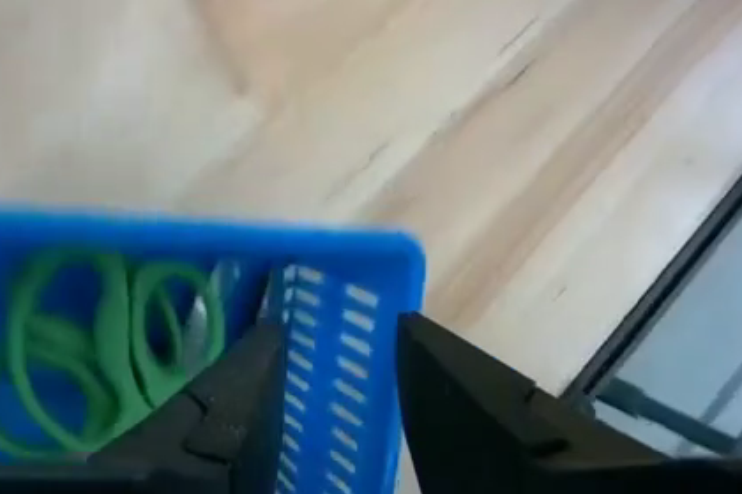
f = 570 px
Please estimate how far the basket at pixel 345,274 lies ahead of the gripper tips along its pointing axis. 5.5cm in the pointing direction.
